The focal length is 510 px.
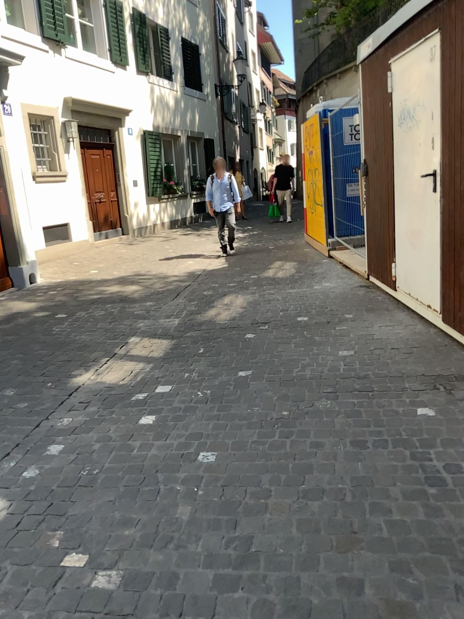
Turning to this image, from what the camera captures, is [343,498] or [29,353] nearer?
[343,498]

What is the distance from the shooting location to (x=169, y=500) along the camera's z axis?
2260 mm

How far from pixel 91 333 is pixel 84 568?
3.22 m

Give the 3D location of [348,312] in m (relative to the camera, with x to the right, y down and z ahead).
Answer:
(1.09, 0.04, 4.84)

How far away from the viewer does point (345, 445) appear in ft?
8.40

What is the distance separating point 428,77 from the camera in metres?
3.67

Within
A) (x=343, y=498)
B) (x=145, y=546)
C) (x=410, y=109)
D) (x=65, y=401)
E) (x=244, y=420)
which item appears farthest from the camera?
(x=410, y=109)

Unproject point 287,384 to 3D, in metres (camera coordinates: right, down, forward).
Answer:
(0.36, 0.50, 3.34)

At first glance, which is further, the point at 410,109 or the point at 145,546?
the point at 410,109

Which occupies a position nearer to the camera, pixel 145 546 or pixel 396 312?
pixel 145 546

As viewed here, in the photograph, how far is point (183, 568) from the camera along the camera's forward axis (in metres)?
1.86

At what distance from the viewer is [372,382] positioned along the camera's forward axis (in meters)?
3.25

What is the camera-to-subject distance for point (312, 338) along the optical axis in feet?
13.8

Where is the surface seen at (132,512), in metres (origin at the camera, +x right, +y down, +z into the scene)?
(-0.43, 0.89, 2.20)

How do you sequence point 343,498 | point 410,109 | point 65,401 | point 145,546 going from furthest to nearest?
point 410,109 > point 65,401 > point 343,498 > point 145,546

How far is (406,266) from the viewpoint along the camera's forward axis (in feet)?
14.3

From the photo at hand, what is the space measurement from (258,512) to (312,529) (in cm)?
24

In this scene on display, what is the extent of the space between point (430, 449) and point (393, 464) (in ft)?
0.73

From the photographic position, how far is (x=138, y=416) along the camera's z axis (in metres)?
3.12

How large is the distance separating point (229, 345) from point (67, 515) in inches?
86.4

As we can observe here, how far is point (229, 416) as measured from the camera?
2.99 m

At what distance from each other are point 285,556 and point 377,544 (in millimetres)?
342

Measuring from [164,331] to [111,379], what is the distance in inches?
45.3
